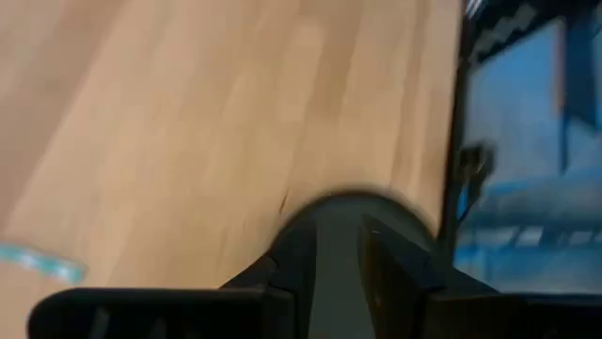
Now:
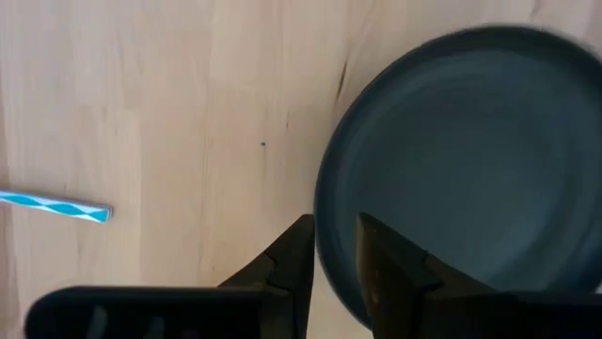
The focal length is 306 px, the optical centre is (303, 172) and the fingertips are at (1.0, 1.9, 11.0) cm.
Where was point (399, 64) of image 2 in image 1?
[327, 197]
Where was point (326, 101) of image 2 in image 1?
[272, 212]
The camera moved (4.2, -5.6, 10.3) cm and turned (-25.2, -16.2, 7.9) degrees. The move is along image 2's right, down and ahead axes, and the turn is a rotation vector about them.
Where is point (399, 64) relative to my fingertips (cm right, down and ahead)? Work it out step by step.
In image 1: (327, 197)
Lens distortion: small, but the shift is too small to rely on once the turn is undone
Depth by eye ≈ 20.9 cm
Right of the camera = (x - centre x) · depth / focal length = (399 - 303) · 20.9 / 306 = 6.6 cm
Down from the camera = (y - centre y) · depth / focal length = (64 - 172) · 20.9 / 306 = -7.4 cm
From the fingertips = (right, down, depth) - fingertips = (6.6, -7.4, 20.9) - (1.0, 1.9, 11.0) = (5.6, -9.3, 9.9) cm
Would closing now pinch that exact spot? no
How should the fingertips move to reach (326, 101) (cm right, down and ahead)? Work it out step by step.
In image 1: (272, 212)
Lens distortion: small
Without the rotation = (272, 212) rotated by (25.2, 16.2, -7.9) degrees = (357, 71)
Parallax in x = 357 - 326 = 31 px
Pixels from centre = 357 - 303 = 54 px
Depth = (focal length · move right - pixels from centre · move ahead) / parallax = (306 · 4.2 - 54 · 10.3) / 31 = (1285.2 - 556.2) / 31 = 729 / 31 = 23.5 cm
Right of the camera = (x - centre x) · depth / focal length = (326 - 303) · 23.5 / 306 = 1.8 cm
Down from the camera = (y - centre y) · depth / focal length = (101 - 172) · 23.5 / 306 = -5.5 cm
From the fingertips = (right, down, depth) - fingertips = (1.8, -5.5, 23.5) - (1.0, 1.9, 11.0) = (0.8, -7.4, 12.5) cm
Would closing now pinch that exact spot? no
